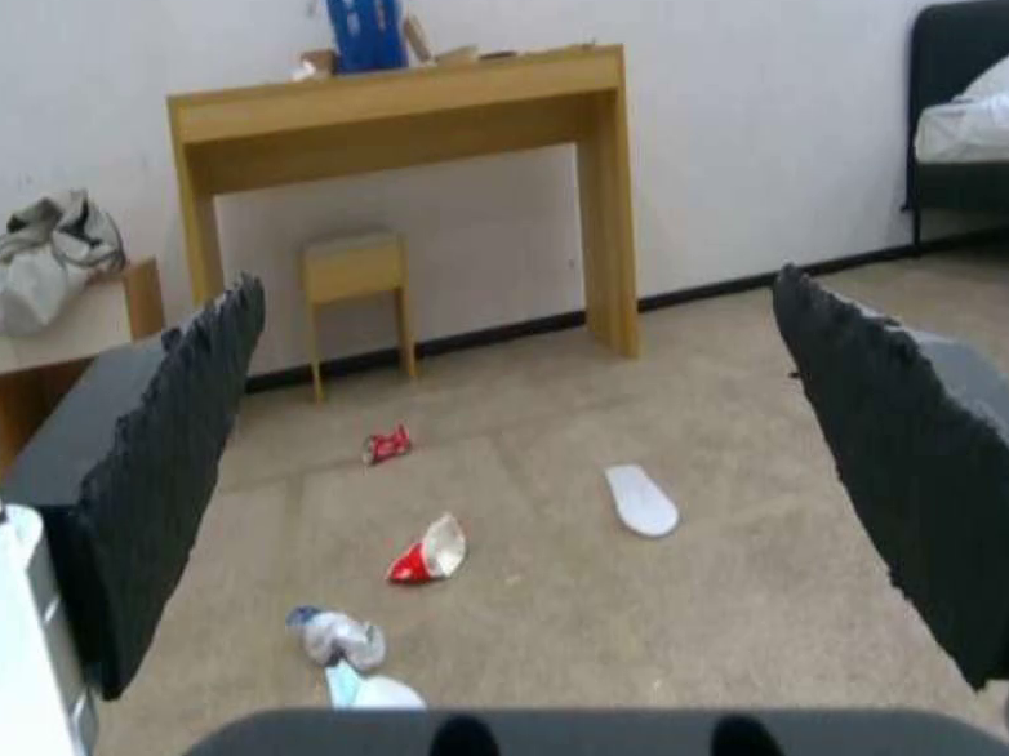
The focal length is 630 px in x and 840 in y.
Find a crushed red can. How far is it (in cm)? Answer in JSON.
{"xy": [382, 447], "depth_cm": 165.6}
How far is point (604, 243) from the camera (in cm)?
220.7
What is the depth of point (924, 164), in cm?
272.4
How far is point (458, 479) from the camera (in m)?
1.51
